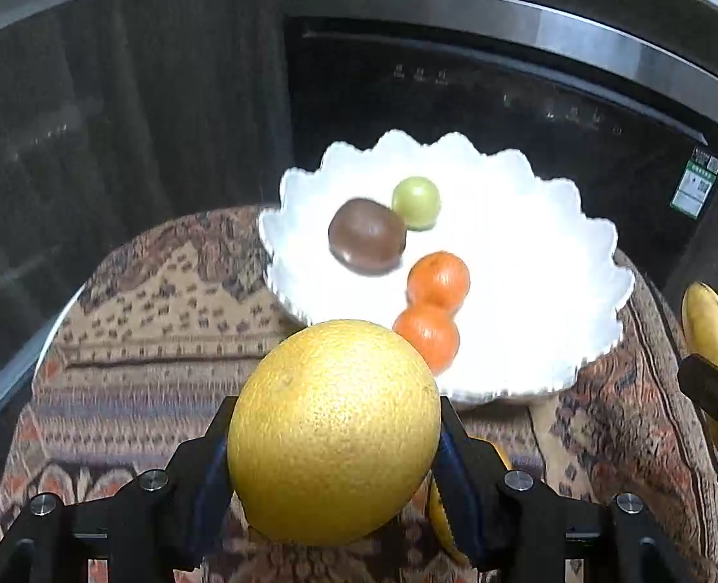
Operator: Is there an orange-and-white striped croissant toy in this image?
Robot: nope
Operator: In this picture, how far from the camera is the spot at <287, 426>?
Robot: About 7.9 centimetres from the camera.
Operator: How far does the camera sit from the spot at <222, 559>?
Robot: I'd estimate 17.6 centimetres.
